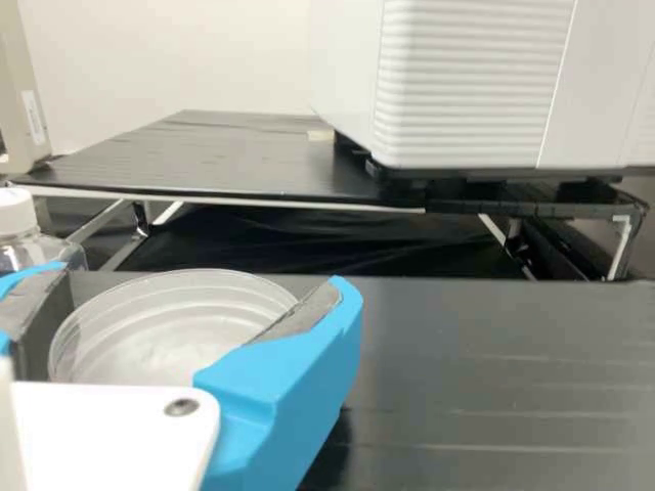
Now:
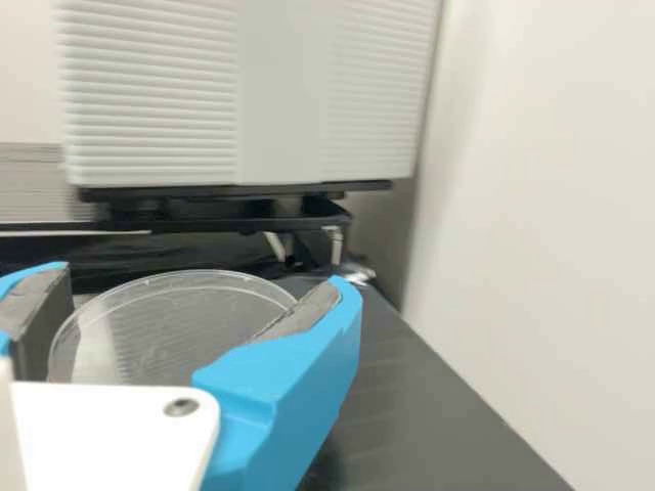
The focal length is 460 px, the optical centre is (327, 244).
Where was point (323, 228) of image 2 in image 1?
[613, 218]
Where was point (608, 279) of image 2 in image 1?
out of view
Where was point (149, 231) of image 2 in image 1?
[422, 210]
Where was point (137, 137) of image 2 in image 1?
[450, 117]
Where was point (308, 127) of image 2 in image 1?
[625, 104]
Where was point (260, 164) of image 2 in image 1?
[564, 145]
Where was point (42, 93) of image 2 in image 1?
[268, 66]
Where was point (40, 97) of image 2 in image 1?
[266, 70]
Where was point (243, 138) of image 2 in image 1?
[552, 117]
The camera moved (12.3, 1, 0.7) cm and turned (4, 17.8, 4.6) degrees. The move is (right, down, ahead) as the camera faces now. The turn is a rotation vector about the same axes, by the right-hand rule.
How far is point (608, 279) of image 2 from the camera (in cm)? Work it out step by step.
In image 1: out of view, so can't triangulate
Depth by eye: about 31.5 cm
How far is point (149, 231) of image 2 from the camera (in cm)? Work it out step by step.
In image 1: (422, 210)
Lens distortion: small
Without the rotation = (422, 210) rotated by (-4, -17.8, -4.6) degrees = (276, 241)
Shift in x = 276 - 149 = 127 px
Pixels from centre = 276 - 327 = -51 px
Depth = (focal length * move right - pixels from centre * move ahead) / shift = (460 * 12.3 - (-51) * 0.7) / 127 = (5658 - (-35.7)) / 127 = 5693.7 / 127 = 44.8 cm
